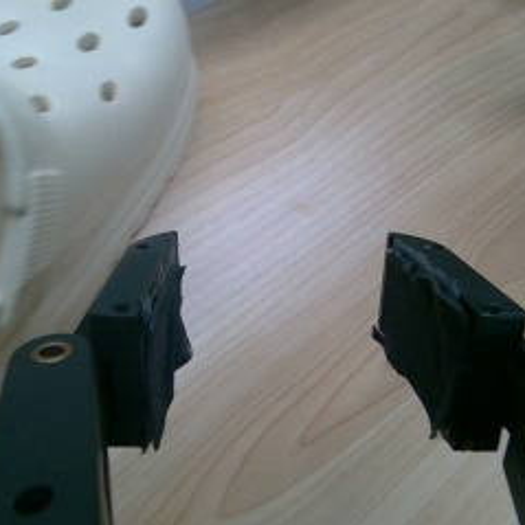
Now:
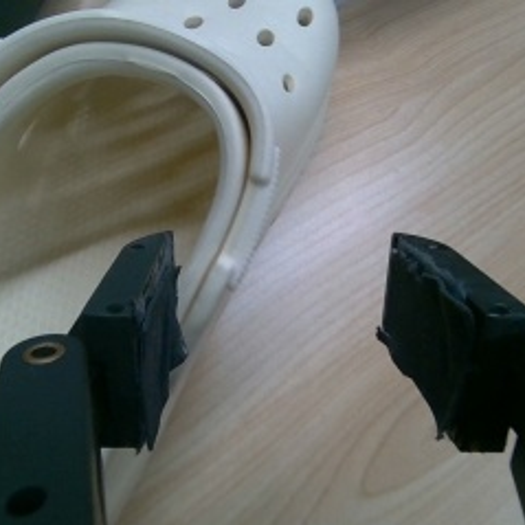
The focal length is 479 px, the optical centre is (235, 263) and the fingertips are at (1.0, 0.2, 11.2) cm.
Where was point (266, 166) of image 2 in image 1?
[17, 195]
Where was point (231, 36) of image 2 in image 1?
[45, 42]
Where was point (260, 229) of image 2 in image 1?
[29, 260]
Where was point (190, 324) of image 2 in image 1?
out of view
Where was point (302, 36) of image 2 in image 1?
[133, 38]
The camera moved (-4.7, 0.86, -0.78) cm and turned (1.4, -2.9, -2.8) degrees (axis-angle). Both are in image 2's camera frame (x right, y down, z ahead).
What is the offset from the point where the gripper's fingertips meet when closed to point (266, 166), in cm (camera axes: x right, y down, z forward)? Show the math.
Match in image 1: (17, 195)
Lens distortion: small
Without the rotation = (17, 195) rotated by (-1.4, 2.9, 2.8) degrees = (49, 198)
Parallax in x = 49 − 266 = -217 px
Pixels from centre = 49 − 235 = -186 px
Depth = (focal length × move right − pixels from centre × move ahead) ÷ parallax = (479 × (-4.7) − (-186) × (-0.78)) ÷ (-217) = (-2251.3 − 145.08) ÷ (-217) = -2396.38 ÷ (-217) = 11.0 cm
Right of the camera = (x − centre x) × depth ÷ focal length = (266 − 235) × 11.0 ÷ 479 = 0.7 cm
Down from the camera = (y − centre y) × depth ÷ focal length = (166 − 263) × 11.0 ÷ 479 = -2.2 cm
From the fingertips = (right, down, depth) − fingertips = (0.7, -2.2, 11.0) − (1.0, 0.2, 11.2) = (-0.3, -2.4, -0.2) cm
Would closing now pinch that exact spot? no
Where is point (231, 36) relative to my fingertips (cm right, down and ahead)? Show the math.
Match in image 1: (45, 42)
Lens distortion: small
Without the rotation = (45, 42) rotated by (-1.4, 2.9, 2.8) degrees = (85, 52)
Parallax in x = 85 − 231 = -146 px
Pixels from centre = 85 − 235 = -150 px
Depth = (focal length × move right − pixels from centre × move ahead) ÷ parallax = (479 × (-4.7) − (-150) × (-0.78)) ÷ (-146) = (-2251.3 − 117) ÷ (-146) = -2368.3 ÷ (-146) = 16.2 cm
Right of the camera = (x − centre x) × depth ÷ focal length = (231 − 235) × 16.2 ÷ 479 = -0.1 cm
Down from the camera = (y − centre y) × depth ÷ focal length = (36 − 263) × 16.2 ÷ 479 = -7.7 cm
From the fingertips = (right, down, depth) − fingertips = (-0.1, -7.7, 16.2) − (1.0, 0.2, 11.2) = (-1.1, -7.9, 5.0) cm
Would closing now pinch that exact spot? no
